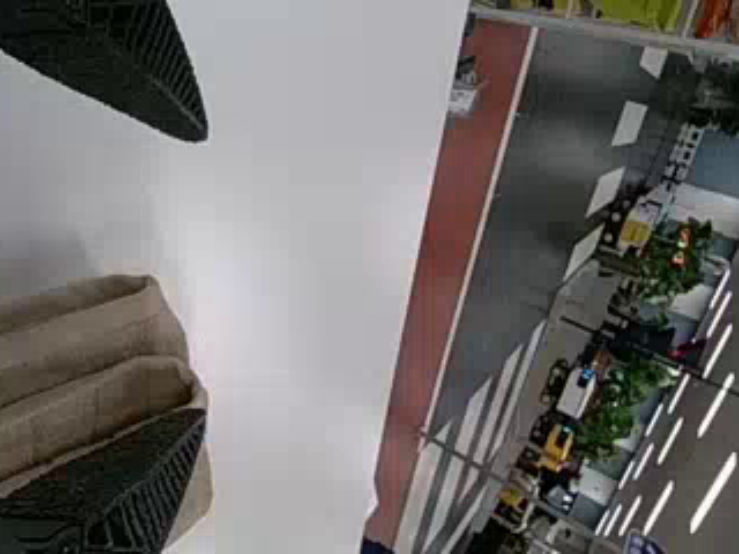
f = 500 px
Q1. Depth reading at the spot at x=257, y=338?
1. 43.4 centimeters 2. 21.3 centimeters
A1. 1

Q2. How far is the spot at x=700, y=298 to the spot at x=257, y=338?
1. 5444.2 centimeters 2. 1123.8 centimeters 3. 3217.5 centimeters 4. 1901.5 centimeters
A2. 2

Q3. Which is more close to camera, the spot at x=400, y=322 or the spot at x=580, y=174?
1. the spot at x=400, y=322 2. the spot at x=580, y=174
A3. 1

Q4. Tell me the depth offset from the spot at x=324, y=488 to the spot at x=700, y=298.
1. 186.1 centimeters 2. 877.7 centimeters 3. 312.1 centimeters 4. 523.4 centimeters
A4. 2

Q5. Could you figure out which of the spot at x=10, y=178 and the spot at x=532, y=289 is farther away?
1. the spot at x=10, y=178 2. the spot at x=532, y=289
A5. 2

